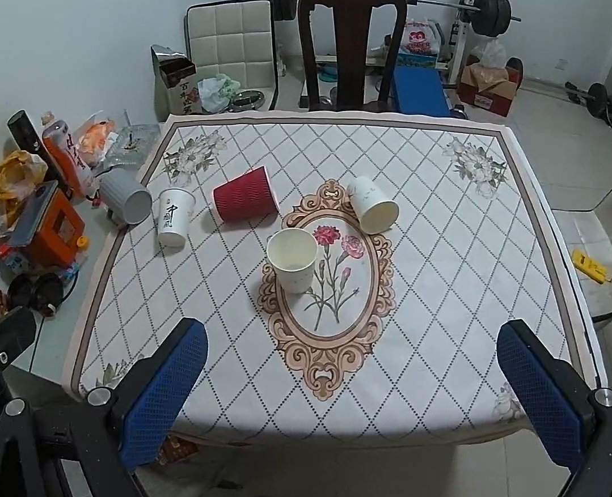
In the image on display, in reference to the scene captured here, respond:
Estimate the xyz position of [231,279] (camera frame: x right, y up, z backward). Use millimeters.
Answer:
(-126, -52, -576)

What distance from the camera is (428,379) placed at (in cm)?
45.9

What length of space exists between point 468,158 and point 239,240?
531 mm

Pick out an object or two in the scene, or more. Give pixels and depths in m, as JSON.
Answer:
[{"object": "grey mug", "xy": [126, 195], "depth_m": 0.600}, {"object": "cream cup", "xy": [290, 260], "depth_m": 0.499}, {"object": "red ribbed cup", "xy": [247, 195], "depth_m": 0.593}, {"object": "table", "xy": [445, 291], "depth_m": 0.538}, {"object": "dark wooden chair", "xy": [351, 47], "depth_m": 1.196}, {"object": "white printed cup", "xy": [174, 217], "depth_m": 0.589}]

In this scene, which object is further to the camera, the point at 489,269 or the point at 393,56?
the point at 393,56

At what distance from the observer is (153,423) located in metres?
0.083

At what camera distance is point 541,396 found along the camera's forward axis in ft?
0.246

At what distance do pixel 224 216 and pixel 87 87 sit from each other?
2.167ft

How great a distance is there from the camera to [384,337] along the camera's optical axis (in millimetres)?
503

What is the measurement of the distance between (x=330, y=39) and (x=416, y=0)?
733 mm

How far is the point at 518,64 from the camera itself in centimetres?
191.8

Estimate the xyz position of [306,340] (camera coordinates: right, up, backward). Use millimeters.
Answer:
(-1, -137, -509)

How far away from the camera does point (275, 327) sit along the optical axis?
1.718ft

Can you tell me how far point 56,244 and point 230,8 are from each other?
121.3cm

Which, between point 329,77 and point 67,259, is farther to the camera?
point 329,77

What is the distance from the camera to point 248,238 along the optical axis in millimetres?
621

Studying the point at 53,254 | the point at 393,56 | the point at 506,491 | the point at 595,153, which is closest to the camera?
the point at 53,254

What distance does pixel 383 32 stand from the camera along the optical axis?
202.7 centimetres
